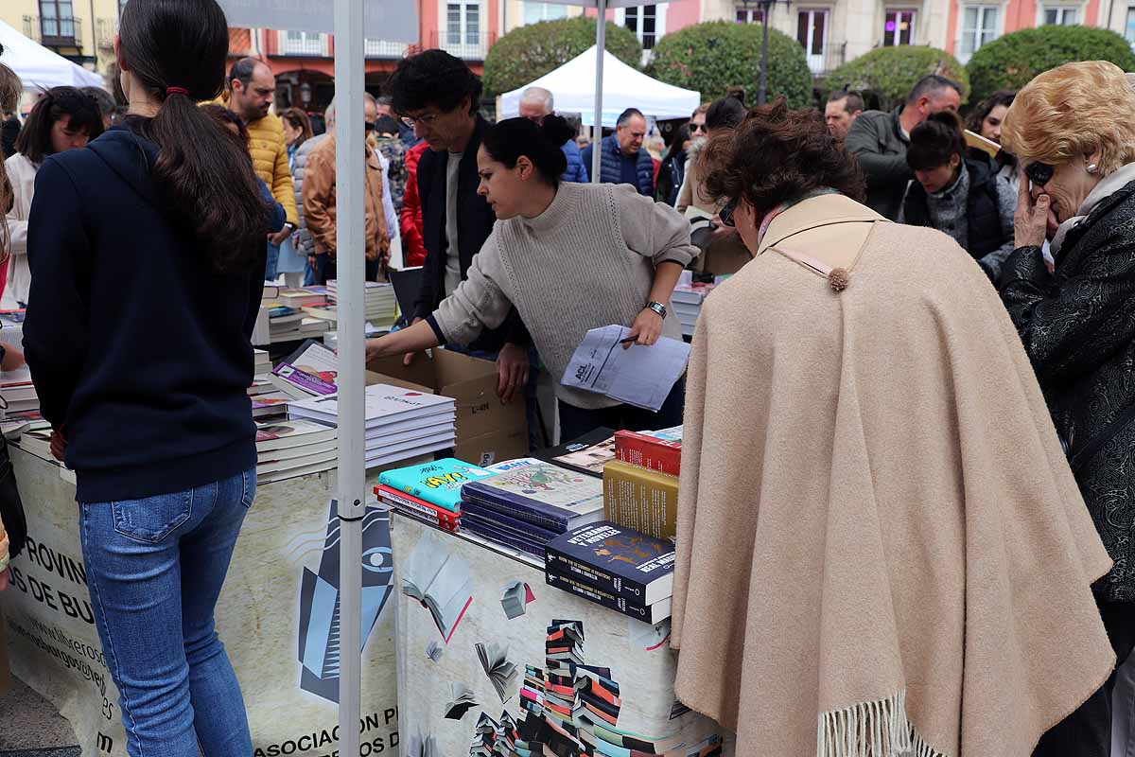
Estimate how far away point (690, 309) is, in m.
4.363
